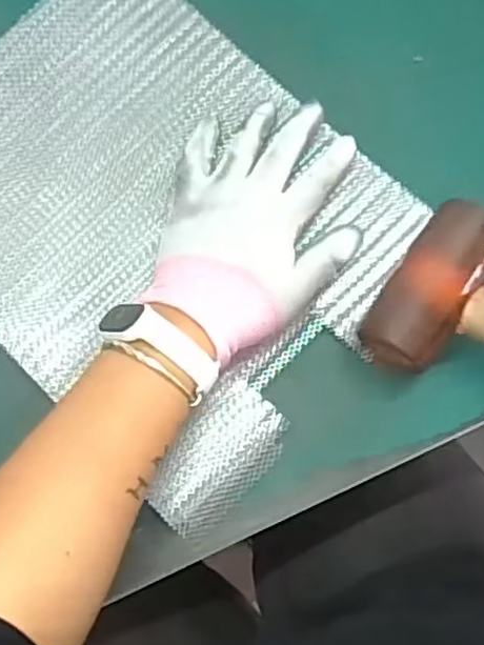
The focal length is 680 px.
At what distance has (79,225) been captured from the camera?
46.2 cm

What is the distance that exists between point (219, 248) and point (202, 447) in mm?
123

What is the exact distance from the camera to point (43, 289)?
45.2 centimetres

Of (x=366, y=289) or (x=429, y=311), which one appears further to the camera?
(x=366, y=289)

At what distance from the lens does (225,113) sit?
473 mm

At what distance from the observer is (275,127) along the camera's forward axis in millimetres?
463

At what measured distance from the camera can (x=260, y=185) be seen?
17.29 inches

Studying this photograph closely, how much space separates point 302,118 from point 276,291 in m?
0.124

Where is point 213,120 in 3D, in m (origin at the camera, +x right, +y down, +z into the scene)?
(-0.019, -0.131, 0.457)

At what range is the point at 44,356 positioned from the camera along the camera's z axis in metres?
0.439

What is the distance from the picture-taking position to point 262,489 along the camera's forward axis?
0.444 metres

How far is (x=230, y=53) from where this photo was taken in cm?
48.4

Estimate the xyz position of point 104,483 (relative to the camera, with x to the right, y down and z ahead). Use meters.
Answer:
(-0.070, 0.082, 0.338)

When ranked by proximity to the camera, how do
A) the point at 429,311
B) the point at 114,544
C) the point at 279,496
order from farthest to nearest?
the point at 279,496, the point at 429,311, the point at 114,544

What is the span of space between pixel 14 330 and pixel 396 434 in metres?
0.259

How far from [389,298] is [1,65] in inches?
12.20

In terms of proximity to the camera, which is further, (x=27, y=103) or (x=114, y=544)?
(x=27, y=103)

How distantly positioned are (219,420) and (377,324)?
11.2cm

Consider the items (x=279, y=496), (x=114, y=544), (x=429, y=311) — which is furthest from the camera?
(x=279, y=496)

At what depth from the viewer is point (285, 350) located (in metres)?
0.444

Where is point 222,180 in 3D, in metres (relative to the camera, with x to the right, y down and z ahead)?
(-0.013, -0.089, 0.440)

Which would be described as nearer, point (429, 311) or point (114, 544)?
point (114, 544)

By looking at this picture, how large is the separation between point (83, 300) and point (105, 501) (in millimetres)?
160
